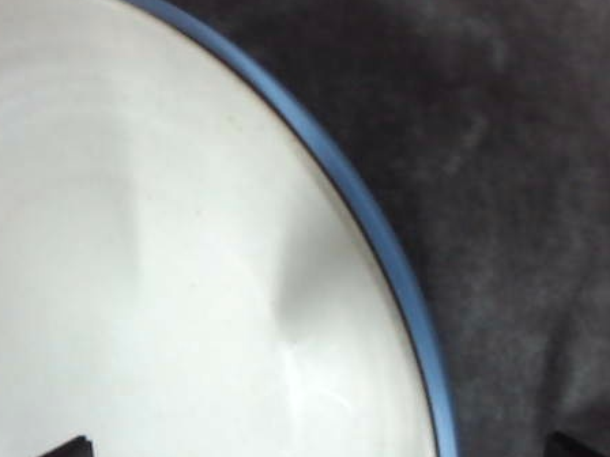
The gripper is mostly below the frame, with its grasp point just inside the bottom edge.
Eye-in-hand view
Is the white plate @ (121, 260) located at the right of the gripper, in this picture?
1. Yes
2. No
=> 2. No
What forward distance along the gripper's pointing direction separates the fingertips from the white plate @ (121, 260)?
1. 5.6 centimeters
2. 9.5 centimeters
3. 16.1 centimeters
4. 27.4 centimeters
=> 1. 5.6 centimeters
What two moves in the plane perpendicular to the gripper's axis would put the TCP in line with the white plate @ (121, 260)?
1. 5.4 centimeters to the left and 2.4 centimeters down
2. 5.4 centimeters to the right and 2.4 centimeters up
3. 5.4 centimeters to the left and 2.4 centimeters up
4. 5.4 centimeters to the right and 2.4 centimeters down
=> 3. 5.4 centimeters to the left and 2.4 centimeters up
